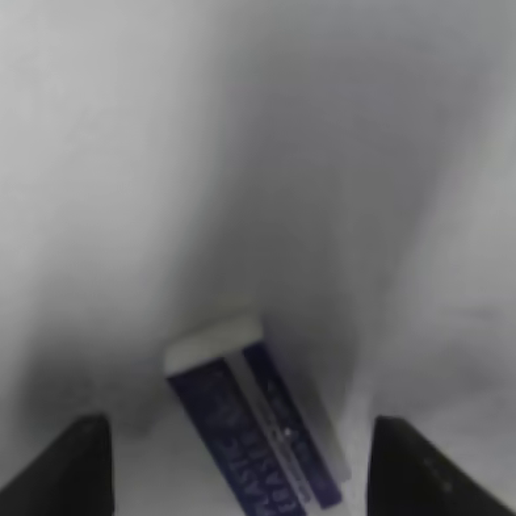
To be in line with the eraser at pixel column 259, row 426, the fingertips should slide four millimetres to the right.
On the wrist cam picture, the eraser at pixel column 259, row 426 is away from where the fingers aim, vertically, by five millimetres up.
